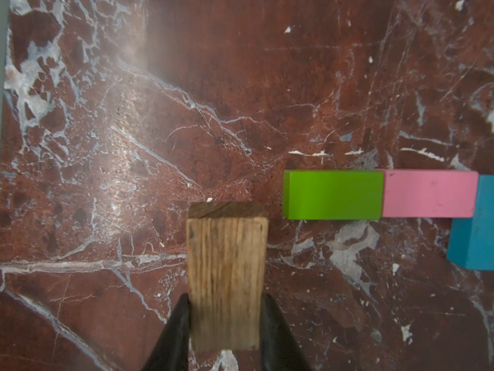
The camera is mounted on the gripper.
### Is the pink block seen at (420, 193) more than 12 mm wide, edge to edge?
Yes.

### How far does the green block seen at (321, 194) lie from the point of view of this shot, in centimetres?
14.3 cm.

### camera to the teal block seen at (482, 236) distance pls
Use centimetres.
14.8 cm.

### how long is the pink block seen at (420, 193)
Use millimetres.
61 mm.

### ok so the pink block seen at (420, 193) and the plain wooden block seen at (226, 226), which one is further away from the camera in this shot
The pink block.

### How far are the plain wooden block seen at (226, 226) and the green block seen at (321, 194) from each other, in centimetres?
9.0 cm.

